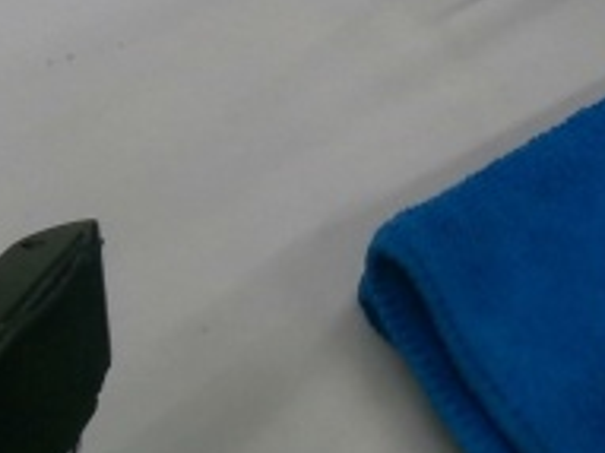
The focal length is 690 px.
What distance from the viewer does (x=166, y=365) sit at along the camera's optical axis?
0.155 meters

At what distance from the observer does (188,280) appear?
16.6 centimetres

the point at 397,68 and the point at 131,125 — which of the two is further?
the point at 397,68

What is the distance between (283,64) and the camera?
20.6 centimetres

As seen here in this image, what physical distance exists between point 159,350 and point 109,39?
9.9 cm

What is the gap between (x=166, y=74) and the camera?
7.84 inches

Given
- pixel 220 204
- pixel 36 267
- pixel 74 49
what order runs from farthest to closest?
pixel 74 49
pixel 220 204
pixel 36 267

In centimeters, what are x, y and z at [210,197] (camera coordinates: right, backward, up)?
(-2.4, -17.9, 0.7)

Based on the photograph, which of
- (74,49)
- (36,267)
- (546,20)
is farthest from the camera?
(546,20)

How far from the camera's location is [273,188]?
0.601 feet

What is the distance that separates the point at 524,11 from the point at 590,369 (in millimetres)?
133

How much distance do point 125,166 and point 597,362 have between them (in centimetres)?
12.4

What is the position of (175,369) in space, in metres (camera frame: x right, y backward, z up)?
(-0.029, -0.155, -0.032)

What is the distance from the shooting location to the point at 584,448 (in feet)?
0.467

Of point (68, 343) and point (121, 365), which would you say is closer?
point (68, 343)

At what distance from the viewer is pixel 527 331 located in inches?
6.04

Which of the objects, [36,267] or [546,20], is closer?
[36,267]

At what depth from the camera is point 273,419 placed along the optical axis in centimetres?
15.2

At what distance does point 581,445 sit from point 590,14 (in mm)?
158

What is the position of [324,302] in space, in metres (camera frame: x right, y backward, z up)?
(0.005, -0.168, -0.018)

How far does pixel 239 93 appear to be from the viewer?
7.83 inches

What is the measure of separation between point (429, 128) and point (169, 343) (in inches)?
3.84

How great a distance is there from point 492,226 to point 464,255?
12 mm
